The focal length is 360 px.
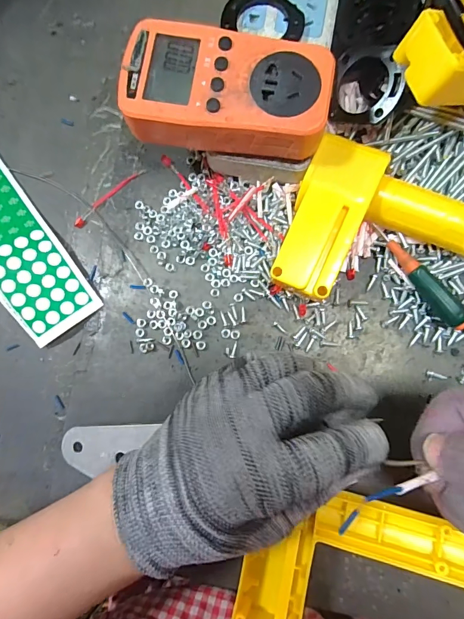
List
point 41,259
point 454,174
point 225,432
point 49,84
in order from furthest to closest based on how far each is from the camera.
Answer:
point 49,84
point 41,259
point 454,174
point 225,432

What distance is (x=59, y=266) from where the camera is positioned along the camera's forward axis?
0.291 meters

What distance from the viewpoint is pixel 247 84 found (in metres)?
0.221

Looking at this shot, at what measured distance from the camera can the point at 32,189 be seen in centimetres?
30.9

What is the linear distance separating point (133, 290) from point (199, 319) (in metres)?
0.059

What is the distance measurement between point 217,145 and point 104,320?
6.19 inches

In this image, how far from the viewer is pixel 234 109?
0.718ft

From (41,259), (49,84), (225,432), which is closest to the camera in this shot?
(225,432)

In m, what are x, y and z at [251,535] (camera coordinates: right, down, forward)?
(0.009, 0.102, 0.164)

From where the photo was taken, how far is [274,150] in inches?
9.30

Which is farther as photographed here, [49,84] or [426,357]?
[49,84]

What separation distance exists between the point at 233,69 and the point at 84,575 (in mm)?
290

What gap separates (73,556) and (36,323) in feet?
0.553

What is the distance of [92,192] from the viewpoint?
0.304m

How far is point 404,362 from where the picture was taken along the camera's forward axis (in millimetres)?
265

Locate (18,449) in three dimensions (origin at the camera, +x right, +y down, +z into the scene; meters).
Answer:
(-0.169, 0.111, 0.289)

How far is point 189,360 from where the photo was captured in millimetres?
278

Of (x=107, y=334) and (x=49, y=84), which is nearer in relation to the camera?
(x=107, y=334)

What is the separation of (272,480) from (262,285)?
0.508 ft

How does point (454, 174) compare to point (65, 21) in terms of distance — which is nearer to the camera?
point (454, 174)

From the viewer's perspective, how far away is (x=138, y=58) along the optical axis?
225 mm

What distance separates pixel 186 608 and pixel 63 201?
32.3cm

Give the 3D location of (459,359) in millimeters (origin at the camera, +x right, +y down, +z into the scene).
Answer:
(163, 36, 261)
